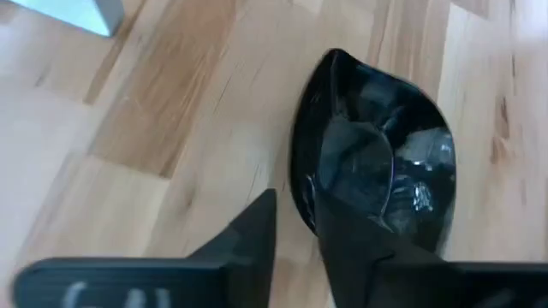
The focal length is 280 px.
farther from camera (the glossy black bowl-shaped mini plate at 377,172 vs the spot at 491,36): the spot at 491,36
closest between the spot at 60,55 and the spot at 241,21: the spot at 60,55
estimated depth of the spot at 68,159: 10 centimeters
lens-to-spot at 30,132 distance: 10 centimeters
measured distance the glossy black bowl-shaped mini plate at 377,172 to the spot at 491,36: 15 centimeters
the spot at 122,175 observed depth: 11 centimeters
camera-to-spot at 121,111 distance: 11 centimeters
